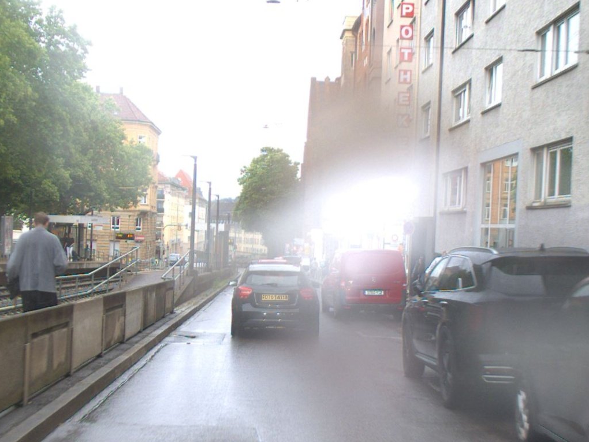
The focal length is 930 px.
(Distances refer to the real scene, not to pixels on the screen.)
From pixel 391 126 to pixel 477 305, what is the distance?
124 feet

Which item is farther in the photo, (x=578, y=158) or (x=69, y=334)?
(x=578, y=158)

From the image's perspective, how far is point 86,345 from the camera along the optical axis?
36.9 feet

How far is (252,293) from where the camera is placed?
17.9 m

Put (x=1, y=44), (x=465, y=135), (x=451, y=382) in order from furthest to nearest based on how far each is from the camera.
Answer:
(x=1, y=44) > (x=465, y=135) > (x=451, y=382)

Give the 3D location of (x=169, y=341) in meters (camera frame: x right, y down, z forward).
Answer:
(-2.32, 2.14, 17.22)

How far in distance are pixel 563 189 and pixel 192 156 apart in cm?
1508

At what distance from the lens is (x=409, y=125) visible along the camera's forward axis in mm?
39041

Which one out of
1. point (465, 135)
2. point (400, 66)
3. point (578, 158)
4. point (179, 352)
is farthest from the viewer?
point (400, 66)

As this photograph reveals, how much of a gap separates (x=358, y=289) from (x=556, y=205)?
5.82 m

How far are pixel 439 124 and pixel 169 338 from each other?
20067 millimetres

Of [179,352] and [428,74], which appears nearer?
[179,352]

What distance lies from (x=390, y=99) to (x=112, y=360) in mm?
36072

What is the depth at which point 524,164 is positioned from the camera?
23.9 m

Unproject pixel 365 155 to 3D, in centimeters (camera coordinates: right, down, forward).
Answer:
(469, -406, 6154)

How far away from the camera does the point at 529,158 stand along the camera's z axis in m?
23.5

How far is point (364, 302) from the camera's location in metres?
24.5

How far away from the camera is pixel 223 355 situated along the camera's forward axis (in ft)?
50.1

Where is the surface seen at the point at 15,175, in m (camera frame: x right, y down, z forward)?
(-19.47, -3.01, 64.96)

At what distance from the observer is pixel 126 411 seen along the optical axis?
31.8 feet

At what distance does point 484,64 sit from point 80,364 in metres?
20.8

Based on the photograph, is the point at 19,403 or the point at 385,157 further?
the point at 385,157

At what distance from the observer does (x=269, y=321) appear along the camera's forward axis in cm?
1766
